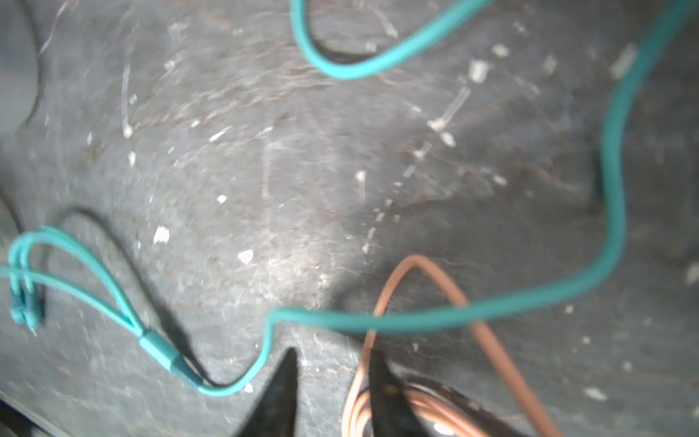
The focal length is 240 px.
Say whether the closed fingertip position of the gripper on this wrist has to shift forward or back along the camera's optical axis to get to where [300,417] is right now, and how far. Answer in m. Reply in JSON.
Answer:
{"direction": "forward", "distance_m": 0.033}

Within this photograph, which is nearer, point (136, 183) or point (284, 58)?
point (284, 58)

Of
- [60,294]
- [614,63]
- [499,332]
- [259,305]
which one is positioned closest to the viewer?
[614,63]

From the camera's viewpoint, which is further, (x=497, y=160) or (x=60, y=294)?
(x=60, y=294)

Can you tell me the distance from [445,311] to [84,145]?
0.645 ft

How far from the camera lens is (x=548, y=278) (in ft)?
0.275

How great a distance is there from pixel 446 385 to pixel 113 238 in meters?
0.187

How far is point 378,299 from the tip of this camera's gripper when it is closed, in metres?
0.027

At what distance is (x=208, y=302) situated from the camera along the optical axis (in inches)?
5.13

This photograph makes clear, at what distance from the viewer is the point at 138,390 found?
0.163m

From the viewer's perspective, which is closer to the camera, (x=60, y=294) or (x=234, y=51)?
(x=234, y=51)

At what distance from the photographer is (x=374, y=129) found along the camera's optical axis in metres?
0.090

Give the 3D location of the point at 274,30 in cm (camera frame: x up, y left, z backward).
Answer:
(6.7, 2.3, -9.3)

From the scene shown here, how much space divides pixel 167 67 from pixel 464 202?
0.135 metres

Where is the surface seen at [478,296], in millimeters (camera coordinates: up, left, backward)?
(-27, -53, -92)

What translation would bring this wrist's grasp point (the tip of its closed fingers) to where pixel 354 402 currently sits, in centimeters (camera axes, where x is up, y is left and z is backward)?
(-3.1, -0.8, -2.1)

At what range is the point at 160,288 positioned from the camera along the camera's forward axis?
0.455 feet

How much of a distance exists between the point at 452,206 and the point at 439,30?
0.176ft

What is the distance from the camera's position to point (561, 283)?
83mm

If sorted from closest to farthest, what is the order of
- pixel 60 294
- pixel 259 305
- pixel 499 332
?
pixel 499 332
pixel 259 305
pixel 60 294

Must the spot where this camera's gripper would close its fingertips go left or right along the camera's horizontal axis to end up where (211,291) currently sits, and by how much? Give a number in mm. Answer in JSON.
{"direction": "left", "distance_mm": 66}

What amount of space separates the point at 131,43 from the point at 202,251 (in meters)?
0.094

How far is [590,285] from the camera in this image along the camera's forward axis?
0.266 ft

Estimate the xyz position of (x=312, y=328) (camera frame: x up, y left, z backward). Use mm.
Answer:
(-48, 12, -115)

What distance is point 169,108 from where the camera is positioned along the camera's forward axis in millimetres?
113

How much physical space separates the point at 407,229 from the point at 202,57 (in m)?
0.108

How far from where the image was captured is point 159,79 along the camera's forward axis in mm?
111
